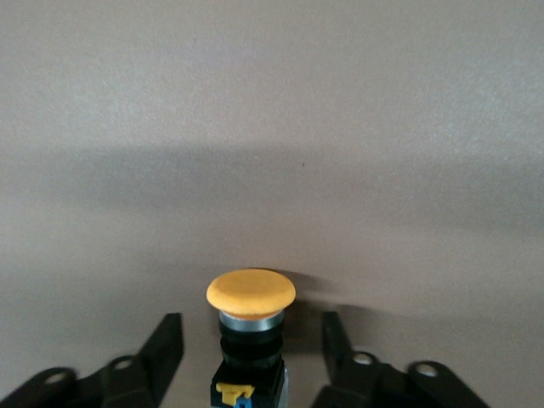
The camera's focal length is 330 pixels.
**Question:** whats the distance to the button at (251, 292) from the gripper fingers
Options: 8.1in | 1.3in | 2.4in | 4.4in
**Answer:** 1.3in

